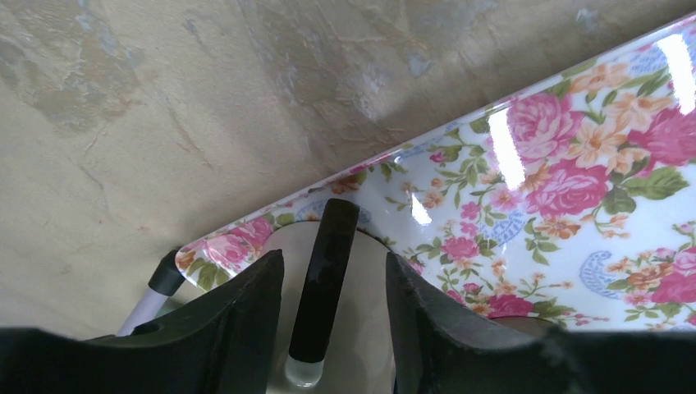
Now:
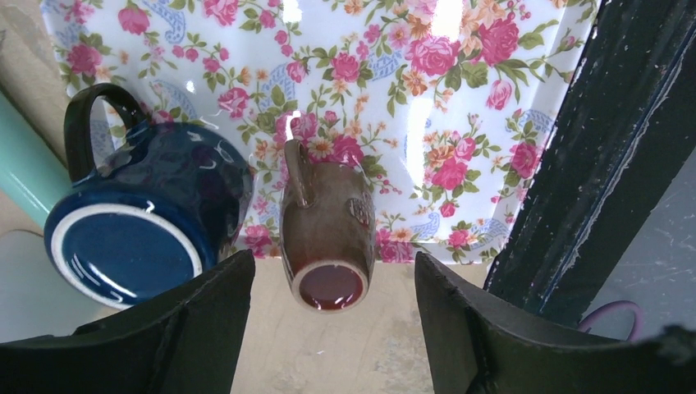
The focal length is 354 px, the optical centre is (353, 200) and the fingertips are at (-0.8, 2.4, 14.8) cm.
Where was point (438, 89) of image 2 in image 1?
[600, 221]
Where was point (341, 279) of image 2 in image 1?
out of view
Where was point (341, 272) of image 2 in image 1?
out of view
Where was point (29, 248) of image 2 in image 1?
out of view
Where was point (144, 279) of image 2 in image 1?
out of view
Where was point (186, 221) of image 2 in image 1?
out of view
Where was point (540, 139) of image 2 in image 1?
out of view
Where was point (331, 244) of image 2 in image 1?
out of view
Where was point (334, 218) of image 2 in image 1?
out of view
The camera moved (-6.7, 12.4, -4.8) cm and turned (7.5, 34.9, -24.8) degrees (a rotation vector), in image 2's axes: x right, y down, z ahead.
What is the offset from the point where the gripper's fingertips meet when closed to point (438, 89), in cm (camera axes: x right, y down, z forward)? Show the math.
Same point in image 1: (600, 221)
Lens distortion: small
With the camera's turn undone = (600, 221) rotated by (-7.5, -34.9, 24.8) degrees = (326, 305)
Parallax in y = 305 − 89 = 216 px
Pixels from centre = 305 − 200 = 105 px
Depth = (focal length × move down − pixels from centre × move ahead) ÷ parallax = (354 × 12.4 − 105 × (-4.8)) ÷ 216 = (4389.6 − (-504)) ÷ 216 = 4893.6 ÷ 216 = 22.7 cm
Right of the camera = (x − centre x) × depth ÷ focal length = (438 − 353) × 22.7 ÷ 354 = 5.5 cm
Down from the camera = (y − centre y) × depth ÷ focal length = (89 − 200) × 22.7 ÷ 354 = -7.1 cm
From the fingertips = (right, down, depth) − fingertips = (5.5, -7.1, 22.7) − (-0.8, 2.4, 14.8) = (6.3, -9.5, 7.9) cm
Is that point where the fingertips would close? no
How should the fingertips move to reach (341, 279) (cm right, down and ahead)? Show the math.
Same point in image 1: out of view, so can't triangulate
Depth ≈ 18.6 cm
Right of the camera = (x − centre x) × depth ÷ focal length = (341 − 353) × 18.6 ÷ 354 = -0.6 cm
Down from the camera = (y − centre y) × depth ÷ focal length = (279 − 200) × 18.6 ÷ 354 = 4.2 cm
From the fingertips = (right, down, depth) − fingertips = (-0.6, 4.2, 18.6) − (-0.8, 2.4, 14.8) = (0.2, 1.8, 3.8) cm
Is that point where the fingertips would close? no
